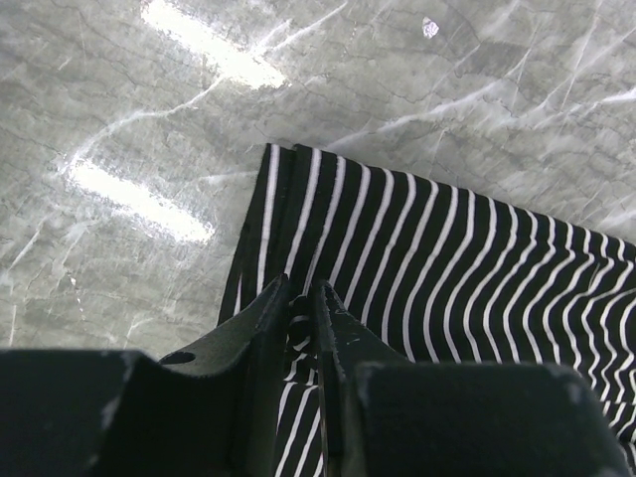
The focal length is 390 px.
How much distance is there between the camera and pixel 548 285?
0.604ft

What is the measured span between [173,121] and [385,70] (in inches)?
3.36

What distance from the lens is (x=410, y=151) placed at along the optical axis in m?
0.163

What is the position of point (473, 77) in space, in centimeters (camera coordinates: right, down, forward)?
(6.4, -6.7, 15.7)

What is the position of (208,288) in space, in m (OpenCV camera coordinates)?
(-0.048, 0.021, 0.173)

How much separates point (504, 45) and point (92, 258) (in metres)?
0.191

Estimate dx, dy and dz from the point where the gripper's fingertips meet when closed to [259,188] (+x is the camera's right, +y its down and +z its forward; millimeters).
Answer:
(-17, -39, 6)

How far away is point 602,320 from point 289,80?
0.190m

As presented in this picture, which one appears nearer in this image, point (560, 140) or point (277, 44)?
point (277, 44)

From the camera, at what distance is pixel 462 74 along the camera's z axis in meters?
0.156

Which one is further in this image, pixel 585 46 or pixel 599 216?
pixel 599 216

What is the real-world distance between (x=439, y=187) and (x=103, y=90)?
137 millimetres

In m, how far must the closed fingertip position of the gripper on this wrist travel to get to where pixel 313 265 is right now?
0.015

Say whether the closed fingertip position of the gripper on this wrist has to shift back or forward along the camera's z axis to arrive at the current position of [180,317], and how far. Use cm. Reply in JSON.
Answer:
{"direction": "forward", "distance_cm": 2.6}

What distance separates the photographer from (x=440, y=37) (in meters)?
0.151

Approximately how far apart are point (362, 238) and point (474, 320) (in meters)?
0.071

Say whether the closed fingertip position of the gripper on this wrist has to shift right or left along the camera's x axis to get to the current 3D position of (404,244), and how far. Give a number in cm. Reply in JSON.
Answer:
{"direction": "right", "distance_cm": 4.3}

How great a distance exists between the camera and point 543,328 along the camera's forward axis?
191 millimetres

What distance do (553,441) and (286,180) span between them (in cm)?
13.2

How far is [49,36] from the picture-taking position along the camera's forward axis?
0.452ft

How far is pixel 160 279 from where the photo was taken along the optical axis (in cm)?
16.9

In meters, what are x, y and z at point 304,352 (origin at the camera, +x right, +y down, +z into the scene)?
(-0.005, 0.049, 0.170)

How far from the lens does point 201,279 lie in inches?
6.73

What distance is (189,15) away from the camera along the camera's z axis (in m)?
0.140

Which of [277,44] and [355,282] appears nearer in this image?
[277,44]
